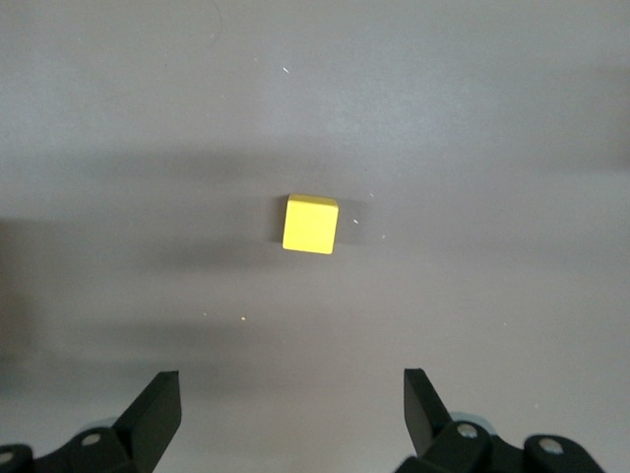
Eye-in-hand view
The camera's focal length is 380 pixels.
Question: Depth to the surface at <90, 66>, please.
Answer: 37.2 cm

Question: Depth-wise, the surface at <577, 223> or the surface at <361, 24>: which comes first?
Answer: the surface at <361, 24>

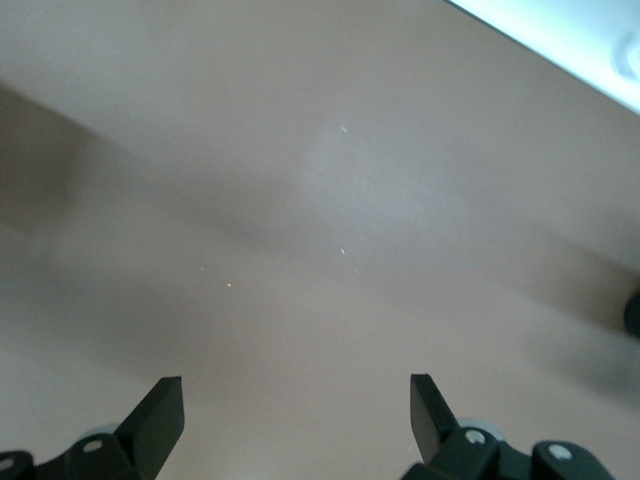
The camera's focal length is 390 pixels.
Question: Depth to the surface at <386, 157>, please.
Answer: 54.3 cm

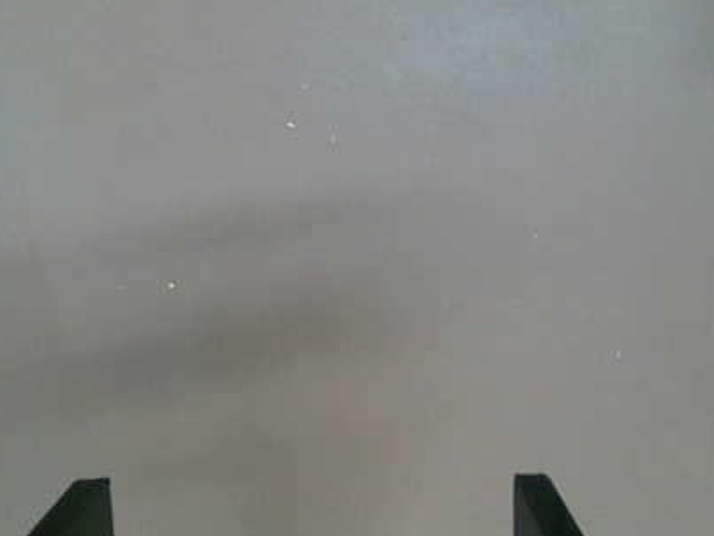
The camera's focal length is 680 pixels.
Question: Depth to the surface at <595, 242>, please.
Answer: 57.0 cm

